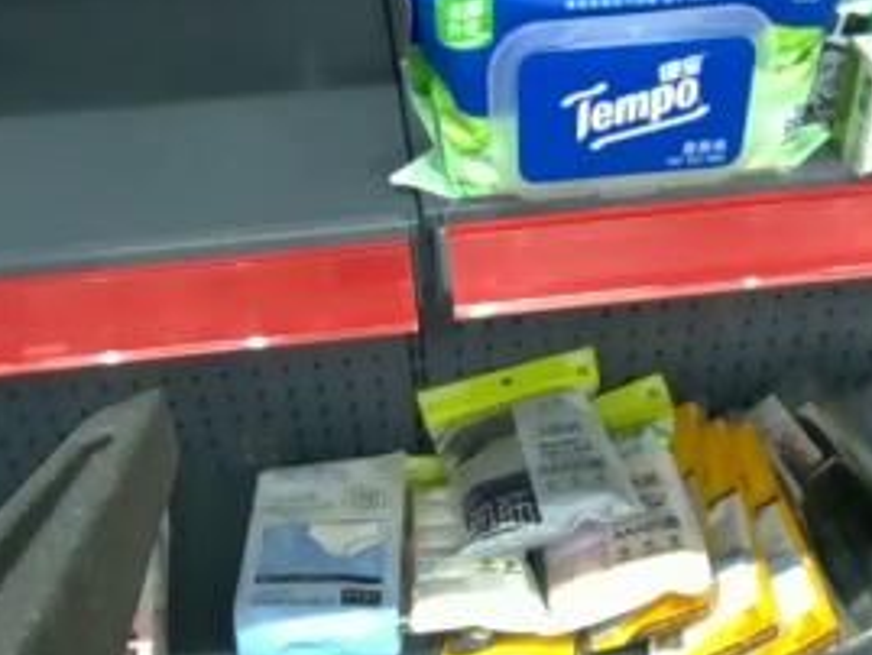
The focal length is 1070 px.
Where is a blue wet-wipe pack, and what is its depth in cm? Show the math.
Location: (614, 50)
Endpoints: (408, 76), (824, 37)
Apparent size = √((824 − 408)² + (76 − 37)²) = 418 px
Physical size ≈ 16.6 cm
Depth = focal length × physical size ÷ apparent size = 1070 × 16.6 ÷ 418 = 42.5 cm
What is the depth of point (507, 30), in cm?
40.3
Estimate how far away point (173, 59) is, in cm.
58.4
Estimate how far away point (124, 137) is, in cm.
51.9
